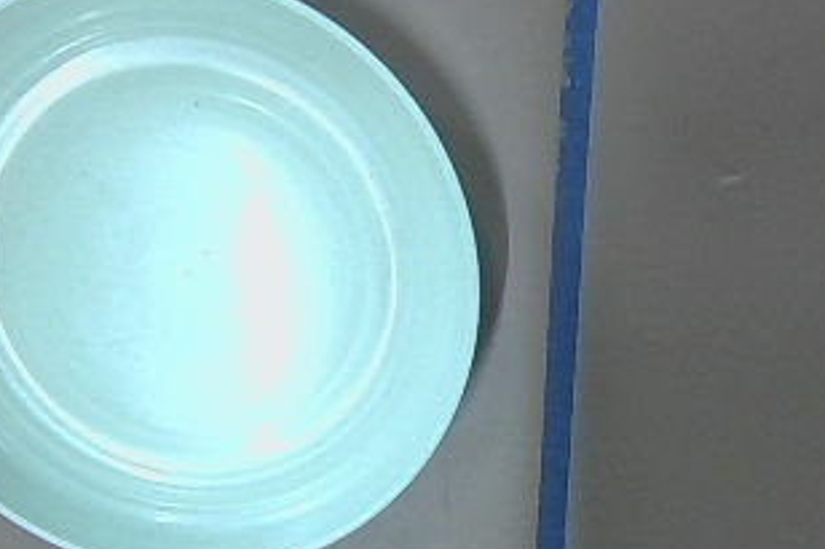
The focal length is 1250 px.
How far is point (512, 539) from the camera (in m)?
0.438
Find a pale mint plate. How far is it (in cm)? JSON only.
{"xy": [170, 250], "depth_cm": 40.7}
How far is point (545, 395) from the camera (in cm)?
42.2
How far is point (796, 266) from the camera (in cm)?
40.6
